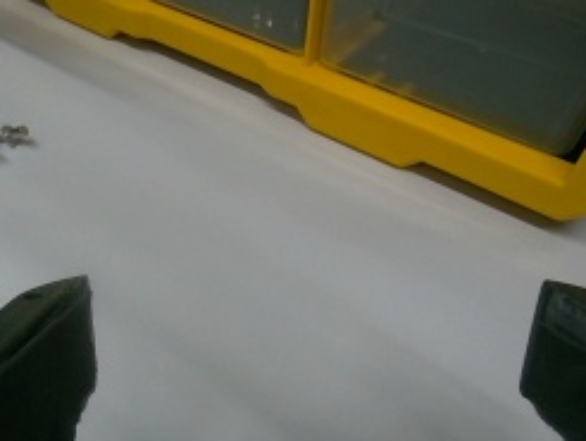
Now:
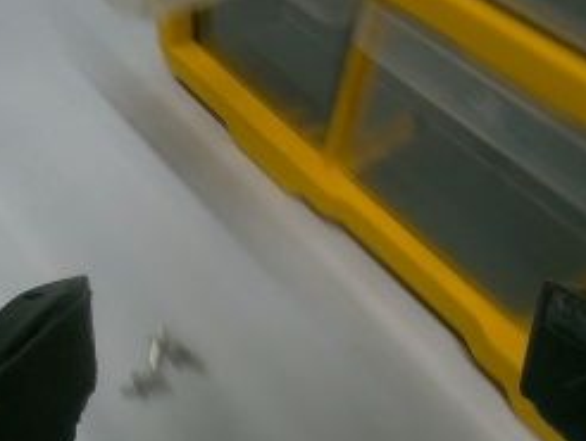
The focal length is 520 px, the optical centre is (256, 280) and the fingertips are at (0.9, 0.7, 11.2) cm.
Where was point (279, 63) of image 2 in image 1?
out of view
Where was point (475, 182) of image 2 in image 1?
out of view
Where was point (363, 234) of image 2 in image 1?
[164, 38]
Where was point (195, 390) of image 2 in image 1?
[29, 156]
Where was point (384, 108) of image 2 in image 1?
out of view
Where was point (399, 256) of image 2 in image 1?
[193, 39]
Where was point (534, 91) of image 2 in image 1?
out of view
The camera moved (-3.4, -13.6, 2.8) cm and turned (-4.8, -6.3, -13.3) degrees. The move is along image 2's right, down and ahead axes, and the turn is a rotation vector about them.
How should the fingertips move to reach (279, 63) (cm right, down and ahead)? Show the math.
Match in image 1: out of view, so can't triangulate
Depth ≈ 24.5 cm
Right of the camera = (x - centre x) · depth / focal length = (279 - 256) · 24.5 / 520 = 1.1 cm
Down from the camera = (y - centre y) · depth / focal length = (63 - 280) · 24.5 / 520 = -10.2 cm
Offset = (right, down, depth) - fingertips = (1.1, -10.2, 24.5) - (0.9, 0.7, 11.2) = (0.2, -10.9, 13.3) cm
Between the fingers? no
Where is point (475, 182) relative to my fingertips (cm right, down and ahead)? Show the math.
Match in image 1: out of view, so can't triangulate
Depth ≈ 19.0 cm
Right of the camera = (x - centre x) · depth / focal length = (475 - 256) · 19.0 / 520 = 8.0 cm
Down from the camera = (y - centre y) · depth / focal length = (182 - 280) · 19.0 / 520 = -3.6 cm
Offset = (right, down, depth) - fingertips = (8.0, -3.6, 19.0) - (0.9, 0.7, 11.2) = (7.1, -4.3, 7.8) cm
Between the fingers? no
